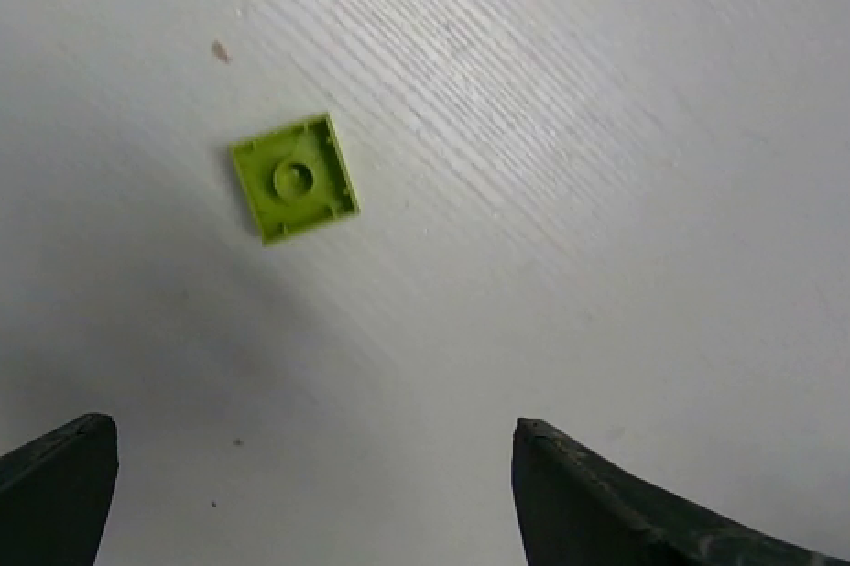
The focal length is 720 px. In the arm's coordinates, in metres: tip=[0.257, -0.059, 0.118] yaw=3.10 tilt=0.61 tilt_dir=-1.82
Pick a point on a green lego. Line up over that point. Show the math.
Green lego: at (290, 167)
Going straight down, the gripper lands at: (280, 314)
Gap right in the image ≈ 0.003 m
Gap up in the image ≈ 0.050 m
Image right, in the arm's axes = (cos(yaw), sin(yaw)) = (cos(3.10), sin(3.10)) = (-0.999, 0.042)
Image up, in the arm's axes = (-sin(yaw), cos(yaw)) = (-0.042, -0.999)
Move = gap right × image right + gap up × image up = 0.003 × (-0.999, 0.042) + 0.050 × (-0.042, -0.999) = (-0.005, -0.050) m
New position = tip + move = (0.257, -0.059) + (-0.005, -0.050) = (0.252, -0.109) m
Length of the move = √((-0.005)² + (-0.050)²) = 0.050 m
Lined up to begin with (within 0.02 m)? 0.050 ≥ 0.02, so no
